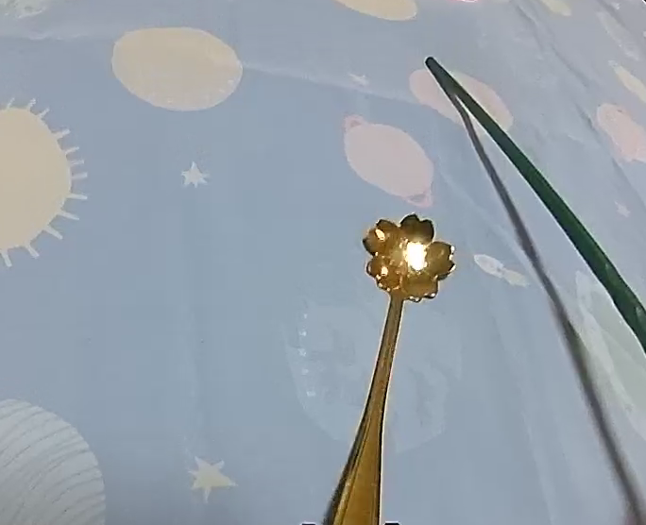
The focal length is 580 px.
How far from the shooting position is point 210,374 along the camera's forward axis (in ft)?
0.462

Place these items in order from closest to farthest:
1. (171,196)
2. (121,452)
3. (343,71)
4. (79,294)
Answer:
(121,452) < (79,294) < (171,196) < (343,71)

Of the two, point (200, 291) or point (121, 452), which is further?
point (200, 291)

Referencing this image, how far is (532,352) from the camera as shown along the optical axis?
0.571ft

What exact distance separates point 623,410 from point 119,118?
195mm

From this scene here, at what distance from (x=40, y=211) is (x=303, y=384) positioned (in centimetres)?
9.1

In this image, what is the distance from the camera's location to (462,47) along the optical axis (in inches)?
10.88

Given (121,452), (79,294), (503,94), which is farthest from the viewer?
(503,94)

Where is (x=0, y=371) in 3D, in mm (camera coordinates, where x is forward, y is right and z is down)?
(125, -79, 23)

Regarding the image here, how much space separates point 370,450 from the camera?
13.9 cm

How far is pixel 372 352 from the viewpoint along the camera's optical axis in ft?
0.517

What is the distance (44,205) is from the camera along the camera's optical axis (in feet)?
0.514

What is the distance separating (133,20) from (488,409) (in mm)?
200

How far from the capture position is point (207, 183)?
0.177 metres

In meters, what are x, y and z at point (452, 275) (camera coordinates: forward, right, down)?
(0.183, 0.041, 0.003)

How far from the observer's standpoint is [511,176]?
0.224m

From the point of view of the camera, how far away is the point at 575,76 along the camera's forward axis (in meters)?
0.304

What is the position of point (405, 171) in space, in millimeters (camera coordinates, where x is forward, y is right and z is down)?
(206, 29, -33)

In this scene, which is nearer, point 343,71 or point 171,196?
point 171,196

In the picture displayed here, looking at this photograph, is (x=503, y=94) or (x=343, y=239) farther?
(x=503, y=94)

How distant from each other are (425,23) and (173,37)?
0.430ft

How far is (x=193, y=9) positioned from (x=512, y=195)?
0.154 meters

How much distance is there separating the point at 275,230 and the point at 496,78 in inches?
6.28
